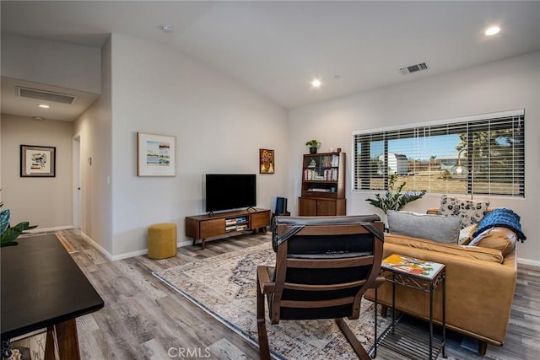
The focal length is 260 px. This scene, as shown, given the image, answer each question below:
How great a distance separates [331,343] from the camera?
196 cm

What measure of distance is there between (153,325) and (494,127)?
16.8 ft

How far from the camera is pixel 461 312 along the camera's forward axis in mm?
1826

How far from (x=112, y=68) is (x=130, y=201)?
6.45ft

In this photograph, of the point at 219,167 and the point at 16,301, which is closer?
the point at 16,301

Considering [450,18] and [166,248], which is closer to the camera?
[450,18]

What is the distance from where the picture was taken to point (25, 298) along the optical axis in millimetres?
946

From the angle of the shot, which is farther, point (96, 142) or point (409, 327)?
point (96, 142)

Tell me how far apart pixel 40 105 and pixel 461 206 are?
281 inches

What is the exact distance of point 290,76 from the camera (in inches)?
196

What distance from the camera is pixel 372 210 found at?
206 inches

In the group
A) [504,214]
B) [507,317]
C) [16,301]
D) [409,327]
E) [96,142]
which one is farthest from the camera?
[96,142]

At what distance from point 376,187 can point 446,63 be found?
2349 mm

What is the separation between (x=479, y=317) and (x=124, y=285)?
332 centimetres

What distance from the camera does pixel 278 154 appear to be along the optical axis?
6375mm

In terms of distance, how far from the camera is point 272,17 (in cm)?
346

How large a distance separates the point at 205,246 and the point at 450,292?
364cm

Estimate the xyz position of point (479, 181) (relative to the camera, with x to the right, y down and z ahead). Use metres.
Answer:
(3.27, 0.03, 4.09)

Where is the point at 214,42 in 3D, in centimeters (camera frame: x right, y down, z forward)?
(-89, -220, 420)

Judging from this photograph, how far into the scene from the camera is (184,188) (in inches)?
181

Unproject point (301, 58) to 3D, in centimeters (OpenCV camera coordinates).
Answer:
(52, -201, 434)

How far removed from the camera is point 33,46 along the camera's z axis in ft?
12.1

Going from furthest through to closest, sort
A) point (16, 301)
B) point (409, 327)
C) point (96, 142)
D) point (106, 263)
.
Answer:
1. point (96, 142)
2. point (106, 263)
3. point (409, 327)
4. point (16, 301)
